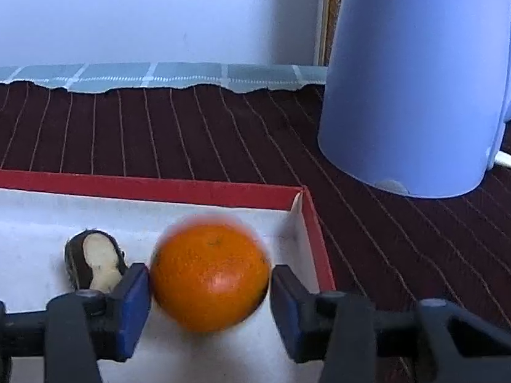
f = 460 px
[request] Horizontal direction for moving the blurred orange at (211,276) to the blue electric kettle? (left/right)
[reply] right
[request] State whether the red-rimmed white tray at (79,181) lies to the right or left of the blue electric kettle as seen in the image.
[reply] left
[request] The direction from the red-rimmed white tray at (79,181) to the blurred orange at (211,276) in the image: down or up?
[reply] down
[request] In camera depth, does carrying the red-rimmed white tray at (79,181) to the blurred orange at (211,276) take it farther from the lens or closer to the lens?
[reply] closer
